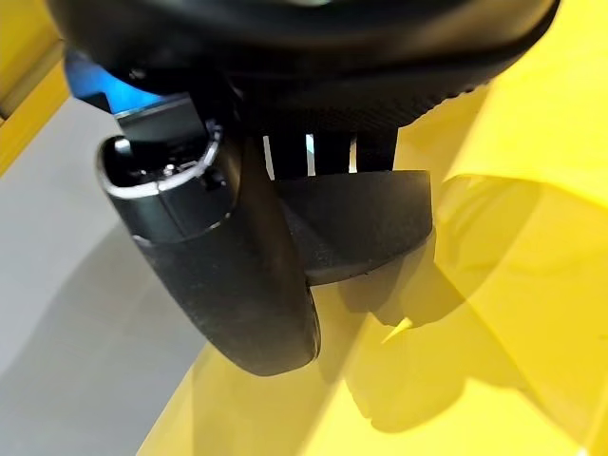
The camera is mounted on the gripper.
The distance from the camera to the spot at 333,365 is 5 inches.
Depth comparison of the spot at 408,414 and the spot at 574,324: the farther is the spot at 408,414.
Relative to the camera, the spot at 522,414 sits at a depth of 3 inches.
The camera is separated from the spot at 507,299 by 4 inches.
